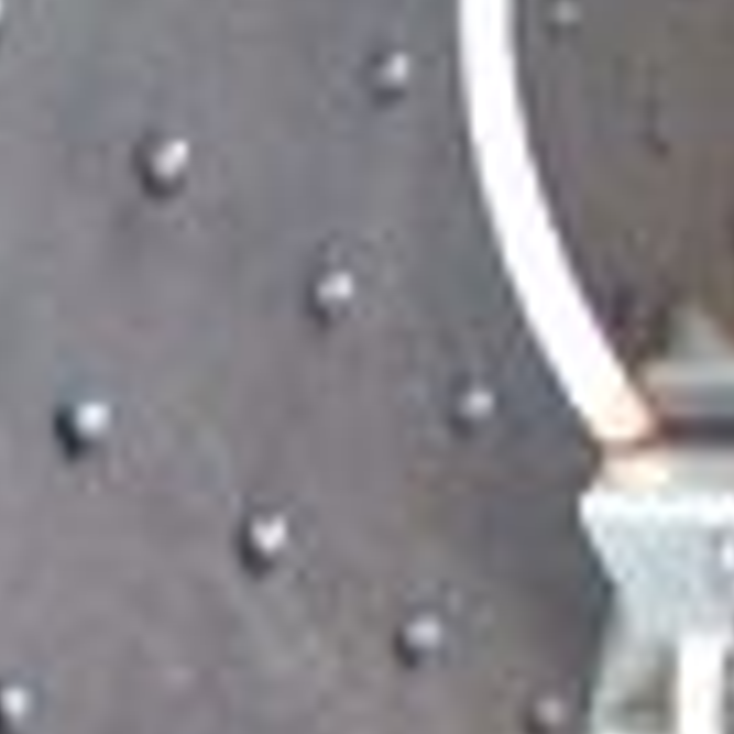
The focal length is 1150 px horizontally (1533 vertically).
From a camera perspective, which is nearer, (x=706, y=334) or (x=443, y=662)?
(x=443, y=662)

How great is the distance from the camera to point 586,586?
16.5 centimetres

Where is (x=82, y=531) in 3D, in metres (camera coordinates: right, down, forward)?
(-0.031, 0.013, 0.121)

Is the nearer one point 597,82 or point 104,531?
point 104,531

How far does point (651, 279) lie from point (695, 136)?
0.024m

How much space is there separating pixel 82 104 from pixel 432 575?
6.3 centimetres

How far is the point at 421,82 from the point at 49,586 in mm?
71

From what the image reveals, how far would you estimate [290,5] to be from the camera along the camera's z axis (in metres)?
0.142

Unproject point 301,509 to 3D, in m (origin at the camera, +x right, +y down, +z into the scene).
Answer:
(-0.008, 0.013, 0.138)

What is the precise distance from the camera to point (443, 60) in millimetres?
157

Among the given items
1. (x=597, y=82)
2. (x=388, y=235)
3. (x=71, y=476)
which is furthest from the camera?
(x=597, y=82)

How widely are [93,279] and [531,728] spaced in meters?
0.080

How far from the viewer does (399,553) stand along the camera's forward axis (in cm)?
14.6

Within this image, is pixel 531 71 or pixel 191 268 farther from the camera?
pixel 531 71

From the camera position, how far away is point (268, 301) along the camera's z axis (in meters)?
0.137

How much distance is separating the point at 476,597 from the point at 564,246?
1.65 inches

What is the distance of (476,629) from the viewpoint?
0.152 m

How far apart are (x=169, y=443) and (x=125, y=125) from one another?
0.090 feet

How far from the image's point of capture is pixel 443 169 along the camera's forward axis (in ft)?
0.509

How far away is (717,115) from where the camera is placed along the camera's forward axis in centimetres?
19.3

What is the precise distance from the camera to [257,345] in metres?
0.136

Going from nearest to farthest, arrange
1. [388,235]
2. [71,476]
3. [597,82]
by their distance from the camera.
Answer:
1. [71,476]
2. [388,235]
3. [597,82]

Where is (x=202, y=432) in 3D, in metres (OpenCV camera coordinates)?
(-0.019, 0.006, 0.131)
